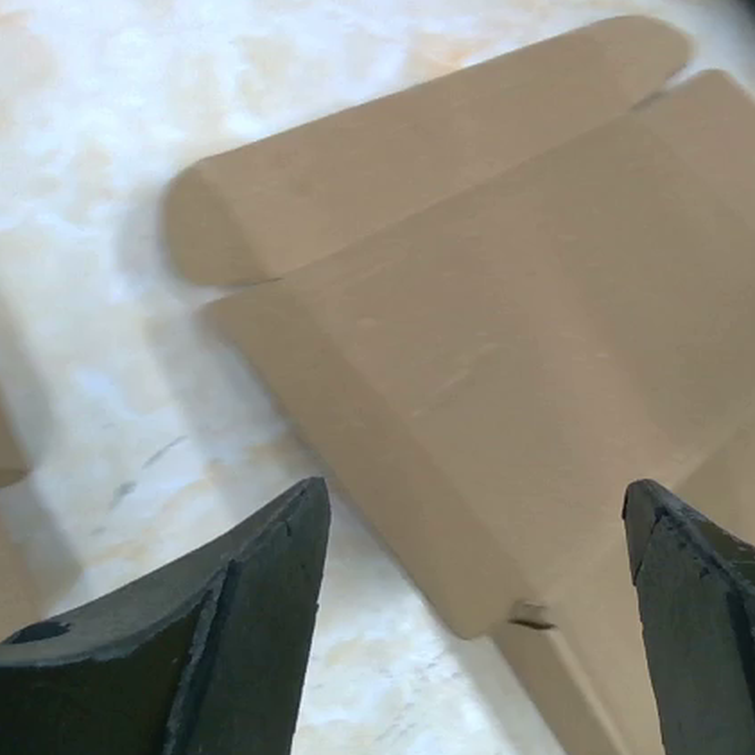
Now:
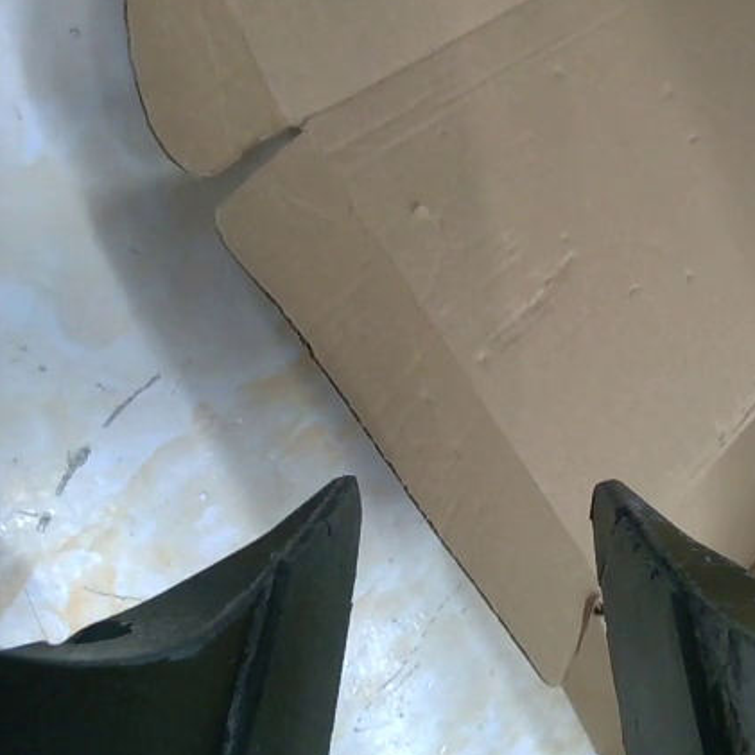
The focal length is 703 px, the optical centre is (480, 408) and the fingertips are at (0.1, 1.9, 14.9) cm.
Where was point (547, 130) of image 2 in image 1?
[465, 269]
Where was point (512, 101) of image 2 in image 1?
[436, 255]
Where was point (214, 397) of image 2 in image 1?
[223, 455]
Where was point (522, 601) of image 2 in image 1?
[459, 601]
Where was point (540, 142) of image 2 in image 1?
[460, 277]
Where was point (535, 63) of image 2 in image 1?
[455, 232]
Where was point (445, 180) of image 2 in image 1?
[384, 302]
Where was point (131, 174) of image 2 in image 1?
[172, 310]
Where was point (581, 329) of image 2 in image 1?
[505, 397]
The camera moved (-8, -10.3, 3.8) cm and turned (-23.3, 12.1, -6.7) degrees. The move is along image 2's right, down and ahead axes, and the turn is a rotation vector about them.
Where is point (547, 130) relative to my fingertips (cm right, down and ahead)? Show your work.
In image 1: (465, 269)
Lens distortion: small
With the camera's turn undone = (465, 269) rotated by (23.3, -12.1, 6.7) degrees = (334, -96)
Parallax in y = -96 - 130 = -226 px
Pixels from centre = -96 - 408 = -504 px
Depth = (focal length * move down - pixels from centre * move ahead) / parallax = (703 * (-10.3) - (-504) * 3.8) / (-226) = (-7240.9 - (-1915.2)) / (-226) = -5325.7 / (-226) = 23.6 cm
Right of the camera = (x - centre x) * depth / focal length = (547 - 480) * 23.6 / 703 = 2.2 cm
Down from the camera = (y - centre y) * depth / focal length = (130 - 408) * 23.6 / 703 = -9.3 cm
From the fingertips = (right, down, depth) - fingertips = (2.2, -9.3, 23.6) - (0.1, 1.9, 14.9) = (2.1, -11.2, 8.7) cm
Would the fingertips close on that exact spot? no
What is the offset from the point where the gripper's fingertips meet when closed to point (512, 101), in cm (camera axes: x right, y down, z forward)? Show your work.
In image 1: (436, 255)
Lens distortion: small
With the camera's turn undone = (436, 255) rotated by (23.3, -12.1, 6.7) degrees = (298, -125)
Parallax in y = -125 - 101 = -226 px
Pixels from centre = -125 - 408 = -533 px
Depth = (focal length * move down - pixels from centre * move ahead) / parallax = (703 * (-10.3) - (-533) * 3.8) / (-226) = (-7240.9 - (-2025.4)) / (-226) = -5215.5 / (-226) = 23.1 cm
Right of the camera = (x - centre x) * depth / focal length = (512 - 480) * 23.1 / 703 = 1.1 cm
Down from the camera = (y - centre y) * depth / focal length = (101 - 408) * 23.1 / 703 = -10.1 cm
From the fingertips = (right, down, depth) - fingertips = (1.1, -10.1, 23.1) - (0.1, 1.9, 14.9) = (1.0, -12.0, 8.2) cm
Would the fingertips close on that exact spot? no
